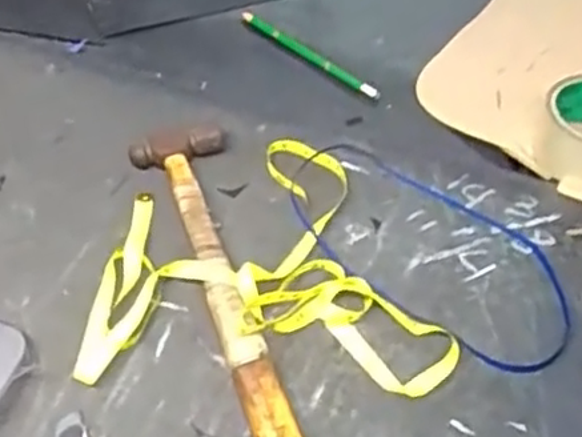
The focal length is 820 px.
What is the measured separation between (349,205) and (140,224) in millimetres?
163

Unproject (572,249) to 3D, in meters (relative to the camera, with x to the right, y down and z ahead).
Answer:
(0.215, 0.024, 0.639)

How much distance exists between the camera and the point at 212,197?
0.645 meters

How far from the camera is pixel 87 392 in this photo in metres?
0.538

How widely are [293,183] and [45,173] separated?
0.198 meters

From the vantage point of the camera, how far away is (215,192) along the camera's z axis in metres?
0.650

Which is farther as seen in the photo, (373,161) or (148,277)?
(373,161)

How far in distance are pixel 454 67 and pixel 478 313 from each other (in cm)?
28.0

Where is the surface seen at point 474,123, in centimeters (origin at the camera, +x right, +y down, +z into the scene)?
(16.2, -8.4, 73.3)

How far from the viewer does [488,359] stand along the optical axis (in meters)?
0.575

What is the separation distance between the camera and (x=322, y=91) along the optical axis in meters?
0.741

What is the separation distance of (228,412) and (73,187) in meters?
0.223

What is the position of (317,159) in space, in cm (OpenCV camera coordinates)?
(2.1, -4.8, 66.7)

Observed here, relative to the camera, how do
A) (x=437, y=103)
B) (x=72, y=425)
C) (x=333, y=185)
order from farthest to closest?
1. (x=437, y=103)
2. (x=333, y=185)
3. (x=72, y=425)

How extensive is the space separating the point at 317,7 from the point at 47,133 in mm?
309

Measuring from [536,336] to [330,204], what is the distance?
180 millimetres

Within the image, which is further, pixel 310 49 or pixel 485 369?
pixel 310 49

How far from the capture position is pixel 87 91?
27.97 inches

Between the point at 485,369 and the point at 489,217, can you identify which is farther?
the point at 489,217

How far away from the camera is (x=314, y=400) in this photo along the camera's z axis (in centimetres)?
54.6

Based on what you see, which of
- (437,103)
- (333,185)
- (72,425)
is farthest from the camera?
(437,103)

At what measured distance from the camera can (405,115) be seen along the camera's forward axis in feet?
2.427

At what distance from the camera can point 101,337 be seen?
55.3 cm
